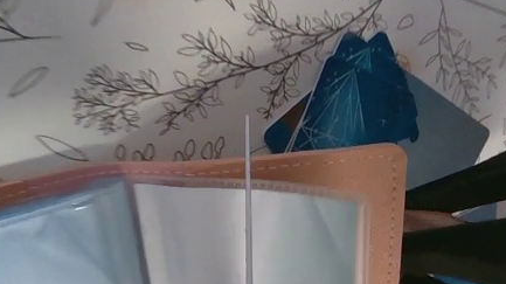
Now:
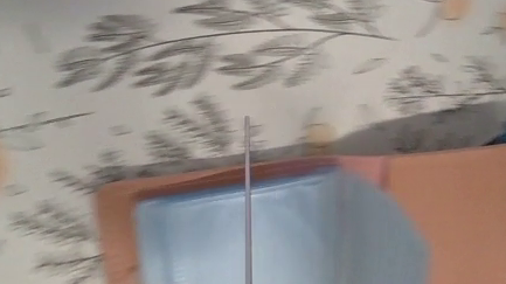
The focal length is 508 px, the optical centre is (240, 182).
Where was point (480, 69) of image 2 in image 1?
[206, 48]
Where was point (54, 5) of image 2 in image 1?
out of view
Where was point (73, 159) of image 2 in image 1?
out of view
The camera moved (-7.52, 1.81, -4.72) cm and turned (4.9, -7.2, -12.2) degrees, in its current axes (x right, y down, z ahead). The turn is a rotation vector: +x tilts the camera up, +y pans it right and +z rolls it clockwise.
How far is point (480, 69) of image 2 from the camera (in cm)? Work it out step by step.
In image 1: (206, 48)
Lens distortion: small
Corrected for the turn = (206, 48) rotated by (-4.9, 7.2, 12.2) degrees = (294, 96)
Shift in x = 294 − 480 = -186 px
Pixels from centre = 294 − 240 = 54 px
Depth = (focal length × move right − pixels from centre × move ahead) ÷ shift = (508 × (-7.52) − 54 × (-4.72)) ÷ (-186) = (-3820.16 − (-254.88)) ÷ (-186) = -3565.28 ÷ (-186) = 19.2 cm
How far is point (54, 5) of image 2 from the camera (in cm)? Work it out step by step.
In image 1: out of view, so can't triangulate
Depth by eye ≈ 14.5 cm
